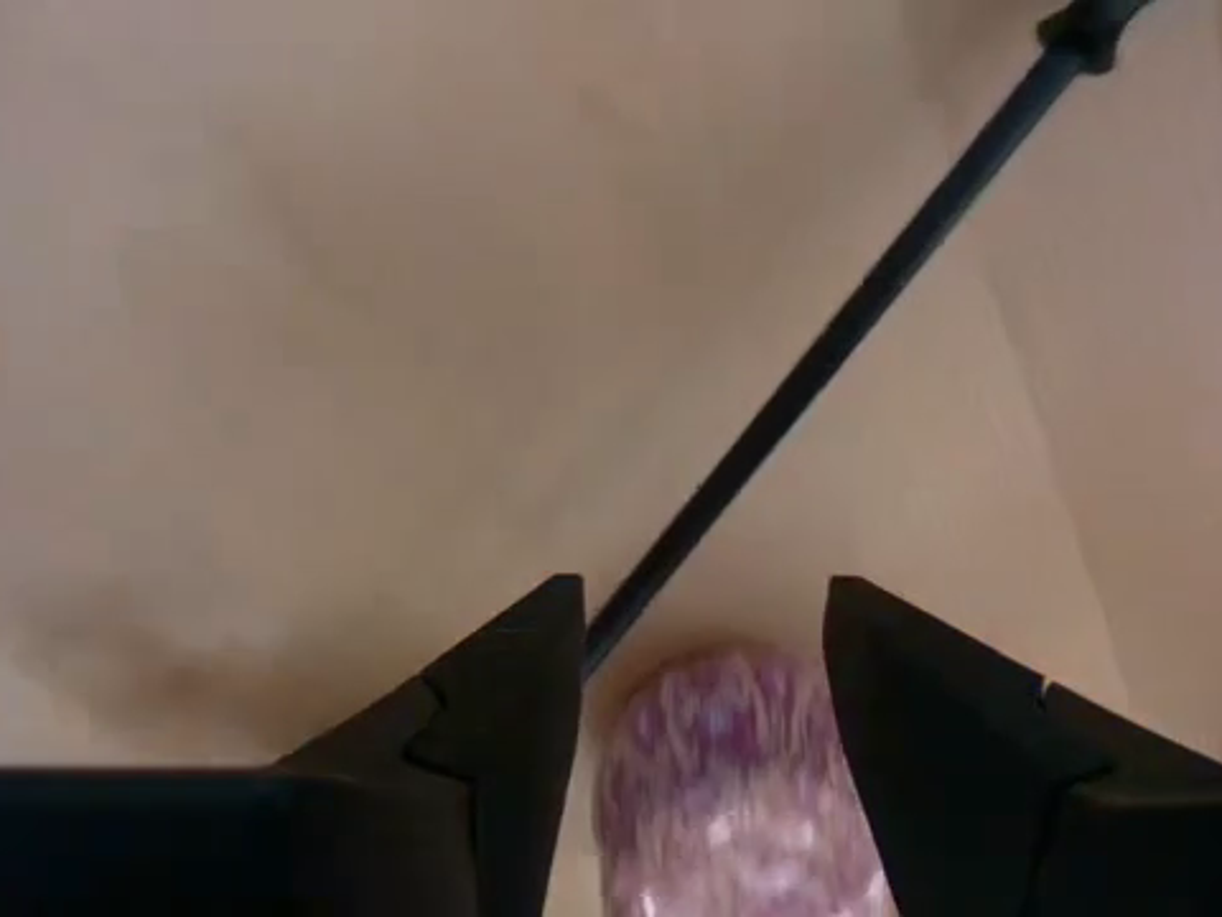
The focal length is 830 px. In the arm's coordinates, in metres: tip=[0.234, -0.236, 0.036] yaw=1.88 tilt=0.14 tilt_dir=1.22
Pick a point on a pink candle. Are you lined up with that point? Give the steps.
Pink candle: pixel (721, 790)
Where the gripper would land: (655, 469)
Offset right in the image ≈ 0.008 m
Offset up in the image ≈ -0.050 m
Image right, in the arm's axes = (cos(yaw), sin(yaw)) = (cos(1.88), sin(1.88)) = (-0.304, 0.953)
Image up, in the arm's axes = (-sin(yaw), cos(yaw)) = (-0.953, -0.304)
Move = offset right * image right + offset up * image up = 0.008 * (-0.304, 0.953) + (-0.050) * (-0.953, -0.304) = (0.045, 0.023) m
Goal = tip + move = (0.234, -0.236) + (0.045, 0.023) = (0.279, -0.213) m
Length of the move = sqrt(0.045^2 + 0.023^2) = 0.051 m
Lined up (within 0.02 m)? 0.051 >= 0.02, so no
